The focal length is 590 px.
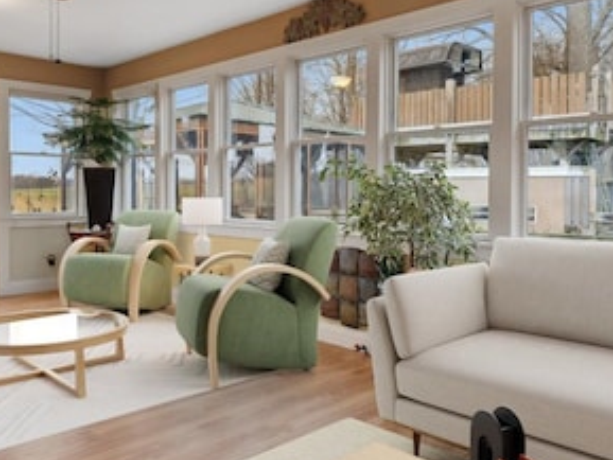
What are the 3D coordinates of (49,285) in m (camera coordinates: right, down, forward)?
(-2.97, 0.63, 6.62)

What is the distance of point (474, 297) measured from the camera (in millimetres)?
2769

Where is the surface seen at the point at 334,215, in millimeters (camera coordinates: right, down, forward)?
(207, -118, 4673)

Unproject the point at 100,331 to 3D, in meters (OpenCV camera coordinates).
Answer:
(-1.14, 0.56, 3.19)

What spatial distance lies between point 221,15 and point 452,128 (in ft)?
7.58

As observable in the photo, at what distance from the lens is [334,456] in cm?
245

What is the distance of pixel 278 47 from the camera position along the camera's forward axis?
4.90m

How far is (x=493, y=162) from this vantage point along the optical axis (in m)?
3.69

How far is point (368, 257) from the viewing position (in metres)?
4.25

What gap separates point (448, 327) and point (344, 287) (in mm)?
1845

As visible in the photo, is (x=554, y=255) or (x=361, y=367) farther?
(x=361, y=367)

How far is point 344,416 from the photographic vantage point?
9.58ft

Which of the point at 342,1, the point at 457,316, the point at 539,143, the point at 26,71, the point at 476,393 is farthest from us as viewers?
the point at 26,71

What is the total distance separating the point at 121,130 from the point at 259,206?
2.04m

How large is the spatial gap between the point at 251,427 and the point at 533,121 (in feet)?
7.83

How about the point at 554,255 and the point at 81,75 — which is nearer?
the point at 554,255

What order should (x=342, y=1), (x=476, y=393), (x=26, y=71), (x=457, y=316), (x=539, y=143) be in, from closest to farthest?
(x=476, y=393) → (x=457, y=316) → (x=539, y=143) → (x=342, y=1) → (x=26, y=71)

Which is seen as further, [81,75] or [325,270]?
[81,75]

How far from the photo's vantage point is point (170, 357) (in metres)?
3.85

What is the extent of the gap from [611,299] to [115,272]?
12.5 ft

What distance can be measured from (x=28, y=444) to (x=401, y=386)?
1.64 metres

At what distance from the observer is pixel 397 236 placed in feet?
12.1

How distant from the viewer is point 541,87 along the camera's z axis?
3567 millimetres
